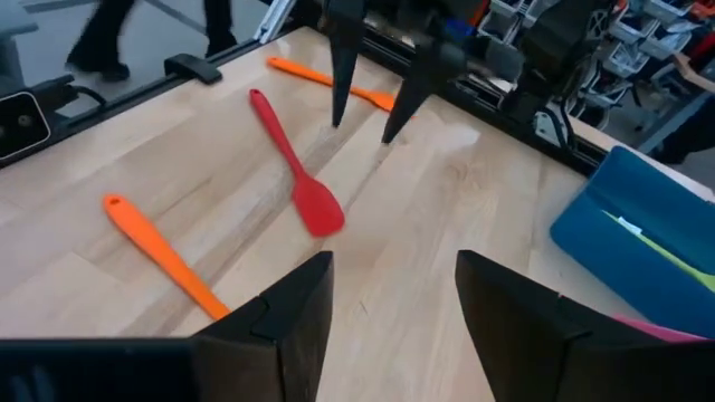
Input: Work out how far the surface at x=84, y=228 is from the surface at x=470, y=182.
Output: 15.0 inches.
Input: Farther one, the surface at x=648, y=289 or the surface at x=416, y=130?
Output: The surface at x=416, y=130.
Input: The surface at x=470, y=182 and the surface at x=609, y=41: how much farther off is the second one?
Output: 50.3 inches.
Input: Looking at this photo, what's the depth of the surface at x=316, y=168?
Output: 14.7 inches.
